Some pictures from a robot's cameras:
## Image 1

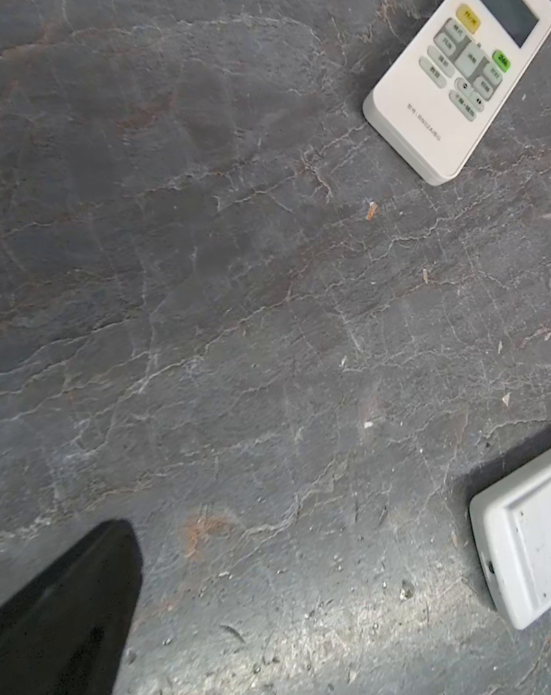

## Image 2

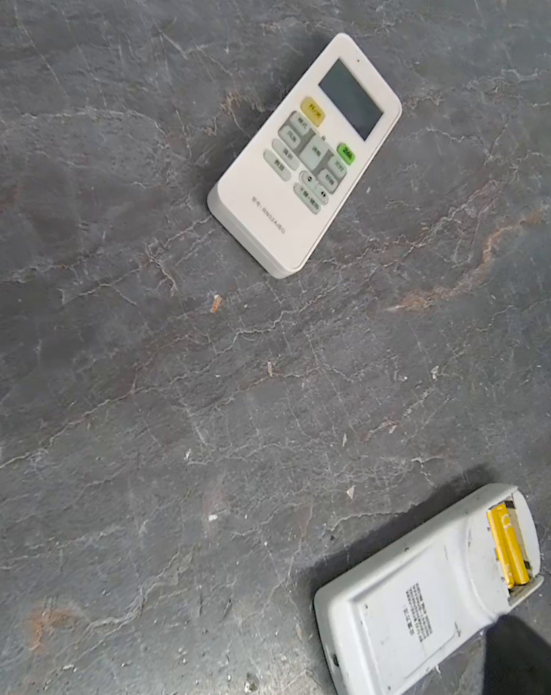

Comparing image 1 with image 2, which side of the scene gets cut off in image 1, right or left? Right
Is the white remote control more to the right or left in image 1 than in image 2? Right
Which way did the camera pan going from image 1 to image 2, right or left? Right
